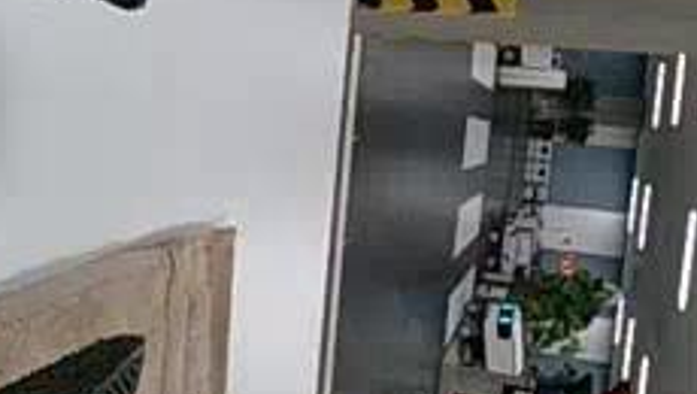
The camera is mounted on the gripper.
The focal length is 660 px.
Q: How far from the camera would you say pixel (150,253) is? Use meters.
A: 0.312
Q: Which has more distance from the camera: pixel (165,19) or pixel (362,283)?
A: pixel (362,283)
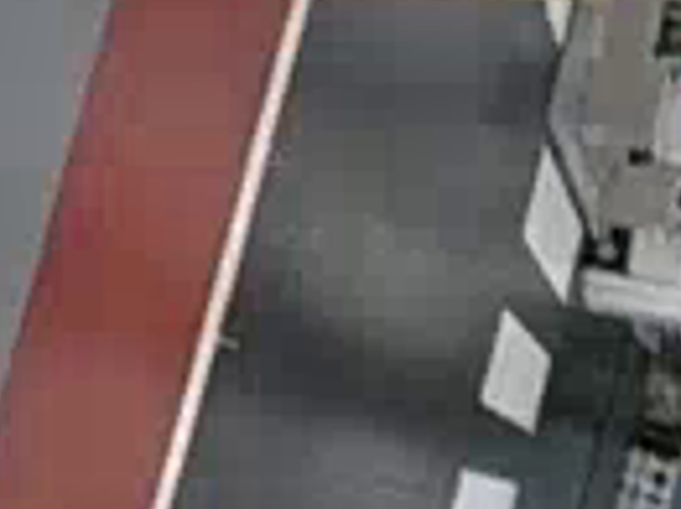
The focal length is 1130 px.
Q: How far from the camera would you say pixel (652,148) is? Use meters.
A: 7.396
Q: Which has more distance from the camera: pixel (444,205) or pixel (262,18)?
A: pixel (444,205)
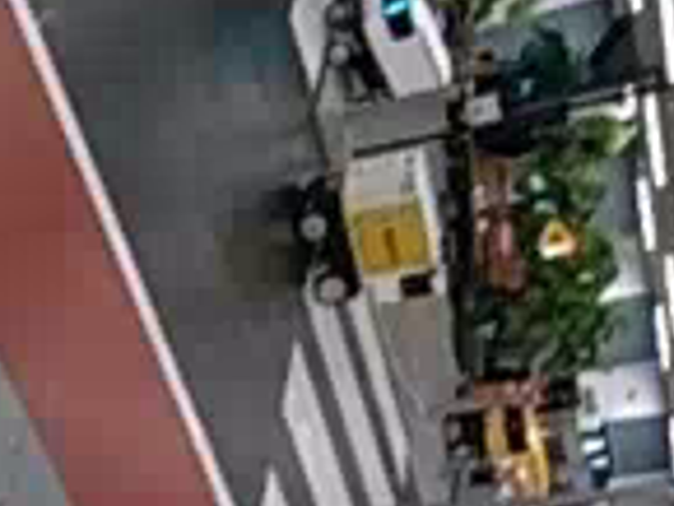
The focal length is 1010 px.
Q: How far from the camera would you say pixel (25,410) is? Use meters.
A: 2.337
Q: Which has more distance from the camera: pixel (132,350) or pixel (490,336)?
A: pixel (490,336)
